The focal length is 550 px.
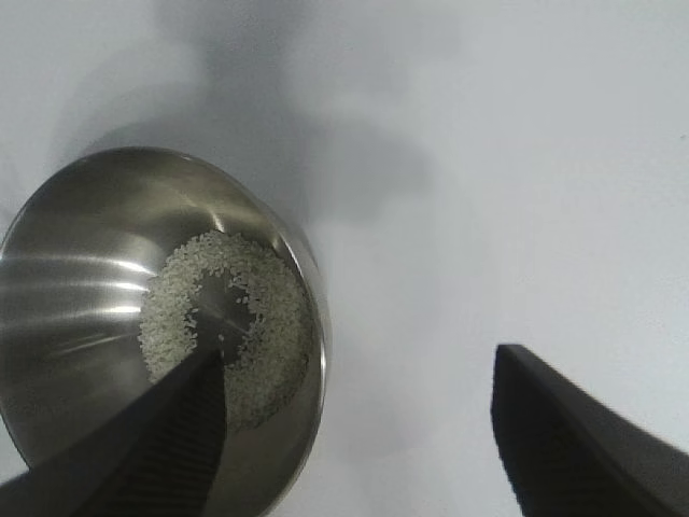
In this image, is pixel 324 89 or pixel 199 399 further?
pixel 324 89

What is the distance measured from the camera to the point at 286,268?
0.330 metres

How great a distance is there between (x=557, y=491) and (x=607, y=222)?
0.251 metres

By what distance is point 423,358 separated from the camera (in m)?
0.329

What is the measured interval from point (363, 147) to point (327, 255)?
0.231 ft

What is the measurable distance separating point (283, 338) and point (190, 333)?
60 mm

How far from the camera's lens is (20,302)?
0.285 metres

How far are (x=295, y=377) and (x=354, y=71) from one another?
7.41 inches

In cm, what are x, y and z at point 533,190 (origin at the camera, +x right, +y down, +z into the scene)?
(10.6, -3.2, 31.8)

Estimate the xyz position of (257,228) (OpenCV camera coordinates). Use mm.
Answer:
(-54, -10, 330)

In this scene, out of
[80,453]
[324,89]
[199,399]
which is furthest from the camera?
[324,89]

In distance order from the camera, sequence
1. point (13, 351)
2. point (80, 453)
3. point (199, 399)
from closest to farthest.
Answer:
point (80, 453) < point (199, 399) < point (13, 351)

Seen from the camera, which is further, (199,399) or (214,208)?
(214,208)

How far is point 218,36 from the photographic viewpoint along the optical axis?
0.359 meters

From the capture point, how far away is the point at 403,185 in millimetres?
333

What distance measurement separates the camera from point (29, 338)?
11.47 inches

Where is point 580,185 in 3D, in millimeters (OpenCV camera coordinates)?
(131, -34, 313)

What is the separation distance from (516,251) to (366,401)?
4.97 inches

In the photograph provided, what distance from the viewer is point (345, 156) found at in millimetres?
340

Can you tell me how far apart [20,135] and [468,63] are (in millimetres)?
306

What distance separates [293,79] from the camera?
1.138 ft

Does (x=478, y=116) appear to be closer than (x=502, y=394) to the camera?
No

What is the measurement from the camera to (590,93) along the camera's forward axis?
1.027 feet
